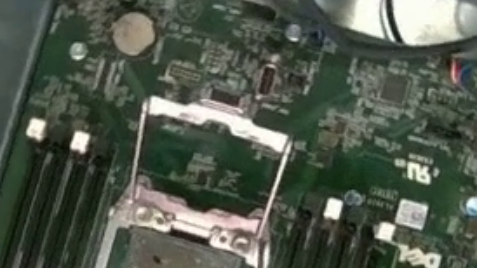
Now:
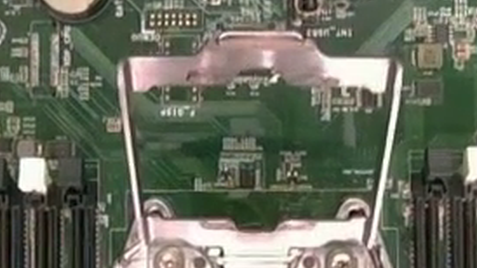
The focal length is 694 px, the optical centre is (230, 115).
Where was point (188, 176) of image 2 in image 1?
[168, 168]
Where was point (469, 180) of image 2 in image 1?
[324, 216]
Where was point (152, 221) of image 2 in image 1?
[139, 188]
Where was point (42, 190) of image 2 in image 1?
[82, 152]
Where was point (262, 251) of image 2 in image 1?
[197, 223]
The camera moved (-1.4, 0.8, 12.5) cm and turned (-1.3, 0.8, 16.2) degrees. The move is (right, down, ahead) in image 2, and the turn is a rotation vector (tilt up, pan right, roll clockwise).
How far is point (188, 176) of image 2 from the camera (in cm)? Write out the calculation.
Same point in image 1: (168, 168)
Lens distortion: small
Without the rotation = (168, 168) rotated by (1.3, -0.8, -16.2) degrees = (174, 169)
Shift in x = 174 - 188 = -14 px
Pixels from centre = 174 - 230 = -56 px
Depth = (focal length × move right - pixels from centre × move ahead) / shift = (694 × (-1.4) - (-56) × 12.5) / (-14) = (-971.6 - (-700)) / (-14) = -271.6 / (-14) = 19.4 cm
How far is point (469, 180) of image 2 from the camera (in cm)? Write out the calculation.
Same point in image 1: (324, 216)
Lens distortion: small
Without the rotation = (324, 216) rotated by (1.3, -0.8, -16.2) degrees = (336, 171)
Shift in x = 336 - 469 = -133 px
Pixels from centre = 336 - 230 = 106 px
Depth = (focal length × move right - pixels from centre × move ahead) / shift = (694 × (-1.4) - 106 × 12.5) / (-133) = (-971.6 - 1325) / (-133) = -2296.6 / (-133) = 17.3 cm
